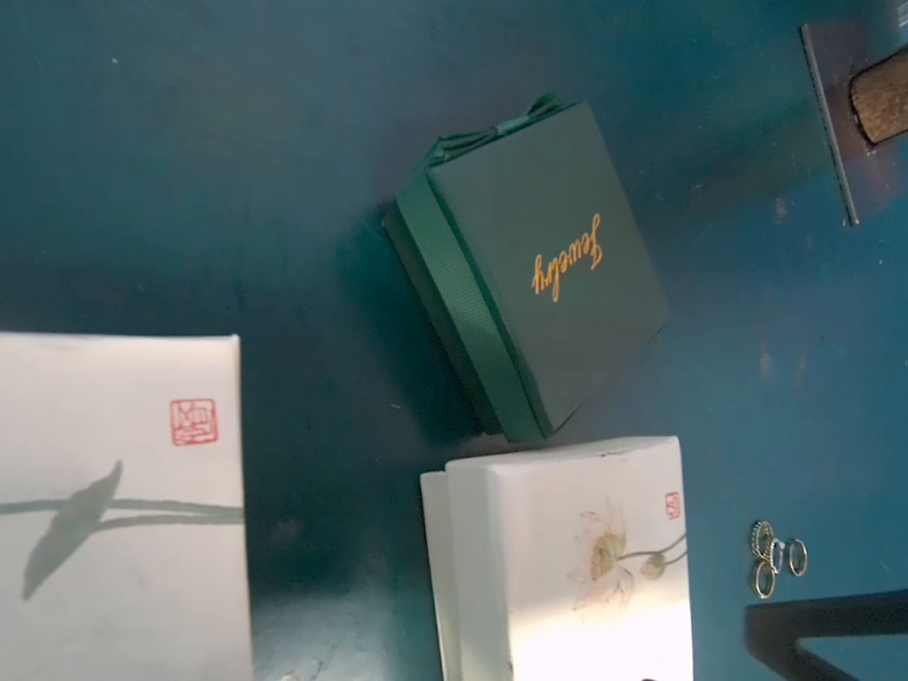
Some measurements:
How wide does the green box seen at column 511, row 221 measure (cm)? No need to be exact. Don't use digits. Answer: eight centimetres
